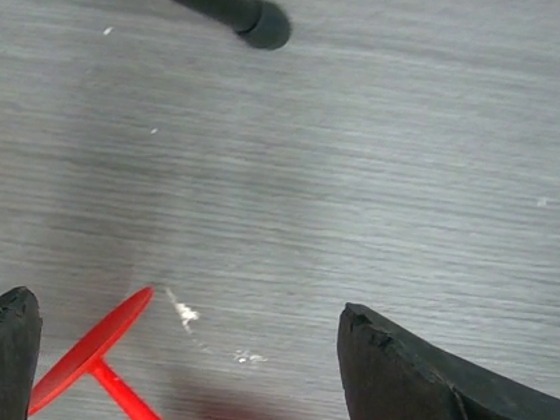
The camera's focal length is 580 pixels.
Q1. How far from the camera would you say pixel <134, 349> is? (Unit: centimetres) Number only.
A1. 25.9

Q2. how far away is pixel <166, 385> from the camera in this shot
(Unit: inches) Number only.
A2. 10.3

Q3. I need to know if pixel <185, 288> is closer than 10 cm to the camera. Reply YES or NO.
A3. NO

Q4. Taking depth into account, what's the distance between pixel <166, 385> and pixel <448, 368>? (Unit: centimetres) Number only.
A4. 18.8

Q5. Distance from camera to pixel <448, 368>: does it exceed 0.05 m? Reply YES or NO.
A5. YES

